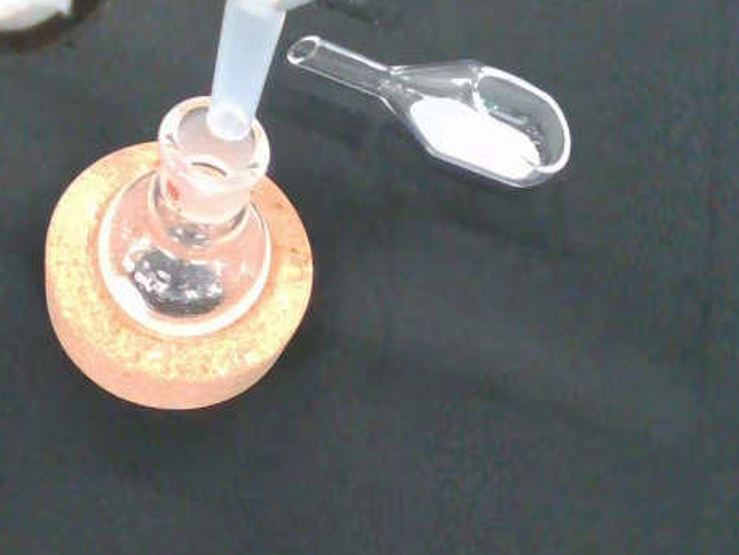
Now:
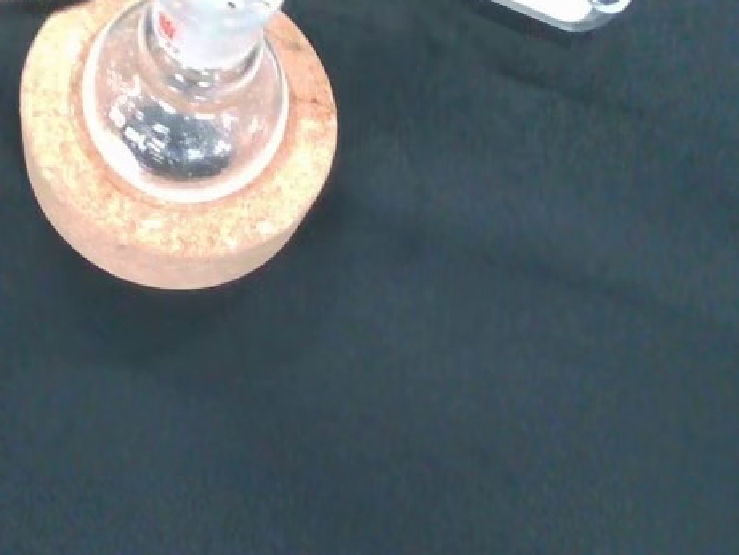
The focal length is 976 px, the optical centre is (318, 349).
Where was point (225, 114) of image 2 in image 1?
[217, 261]
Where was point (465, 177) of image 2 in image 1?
[427, 312]
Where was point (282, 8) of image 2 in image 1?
[266, 174]
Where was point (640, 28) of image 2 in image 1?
[578, 184]
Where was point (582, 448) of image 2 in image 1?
[535, 552]
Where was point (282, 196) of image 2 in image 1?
[266, 330]
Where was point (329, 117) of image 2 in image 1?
[306, 264]
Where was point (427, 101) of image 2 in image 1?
[393, 248]
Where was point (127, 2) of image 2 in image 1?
[138, 171]
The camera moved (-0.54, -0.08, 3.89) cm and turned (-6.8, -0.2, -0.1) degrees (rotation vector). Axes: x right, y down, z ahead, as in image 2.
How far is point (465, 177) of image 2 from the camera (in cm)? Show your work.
Match in image 1: (427, 312)
Lens distortion: small
With the camera's turn undone = (427, 312) rotated by (6.8, 0.2, 0.1) degrees = (432, 195)
Parallax in x = 432 − 465 = -33 px
Pixels from centre = 432 − 318 = 114 px
Depth = (focal length × move right − pixels from centre × move ahead) / parallax = (976 × (-0.54) − 114 × 3.89) / (-33) = (-527.04 − 443.46) / (-33) = -970.5 / (-33) = 29.4 cm
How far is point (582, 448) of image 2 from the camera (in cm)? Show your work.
Match in image 1: (535, 552)
Lens distortion: small
With the camera's turn undone = (535, 552) rotated by (6.8, 0.2, 0.1) degrees = (535, 434)
Parallax in x = 535 − 582 = -47 px
Pixels from centre = 535 − 318 = 217 px
Depth = (focal length × move right − pixels from centre × move ahead) / parallax = (976 × (-0.54) − 217 × 3.89) / (-47) = (-527.04 − 844.13) / (-47) = -1371.17 / (-47) = 29.2 cm
